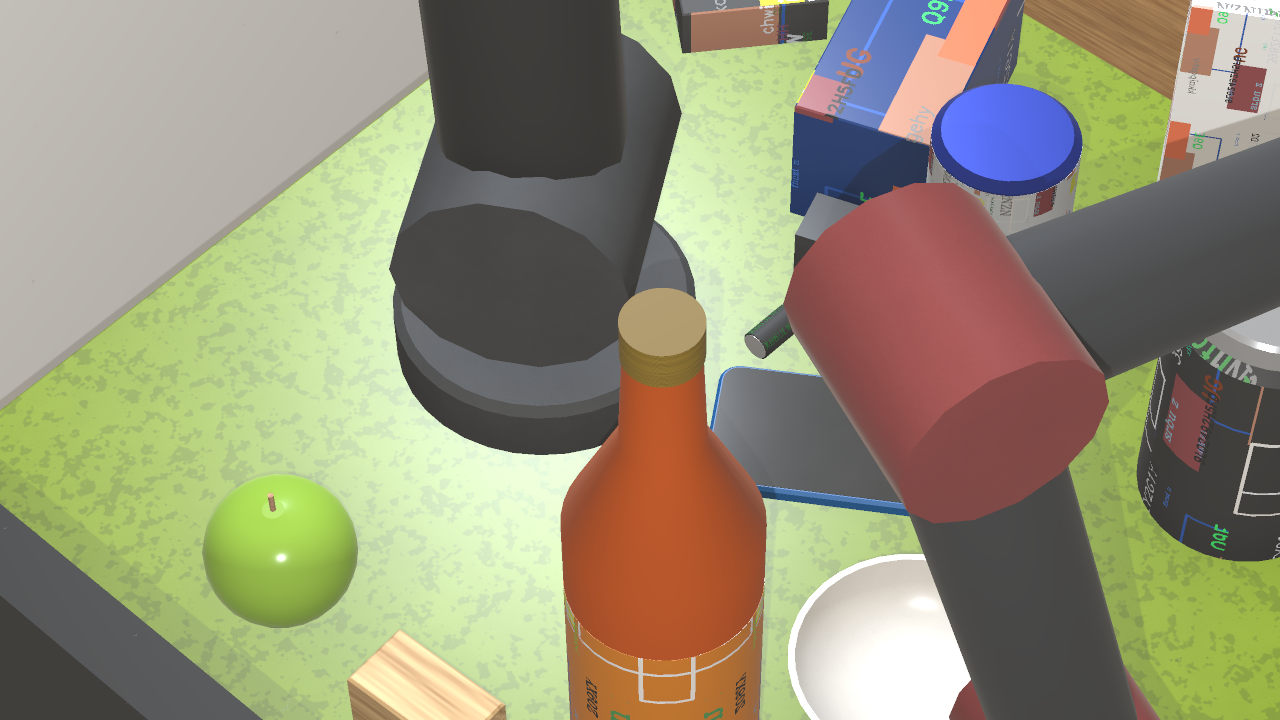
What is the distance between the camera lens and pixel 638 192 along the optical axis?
50.85 inches

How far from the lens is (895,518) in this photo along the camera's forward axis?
1341 millimetres

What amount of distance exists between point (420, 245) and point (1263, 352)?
0.35 metres

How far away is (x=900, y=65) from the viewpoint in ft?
4.63

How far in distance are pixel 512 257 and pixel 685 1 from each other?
0.28m

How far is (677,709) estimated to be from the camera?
1145 mm

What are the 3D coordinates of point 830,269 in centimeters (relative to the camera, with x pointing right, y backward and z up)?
(5.1, -81.3, 2.4)

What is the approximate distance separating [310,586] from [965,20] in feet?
1.37

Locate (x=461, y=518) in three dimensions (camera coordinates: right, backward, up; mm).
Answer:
(-79, -1343, -70)

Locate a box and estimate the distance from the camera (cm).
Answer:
(893,91), 140.1 cm

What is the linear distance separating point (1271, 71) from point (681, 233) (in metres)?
0.31

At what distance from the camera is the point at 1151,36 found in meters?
2.48

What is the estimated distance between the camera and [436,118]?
1.28 meters

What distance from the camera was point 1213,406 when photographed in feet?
4.09

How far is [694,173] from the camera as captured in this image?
1.47m

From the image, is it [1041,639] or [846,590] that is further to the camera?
[846,590]

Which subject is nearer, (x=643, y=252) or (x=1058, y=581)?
(x=1058, y=581)

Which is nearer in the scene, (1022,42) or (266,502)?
(266,502)
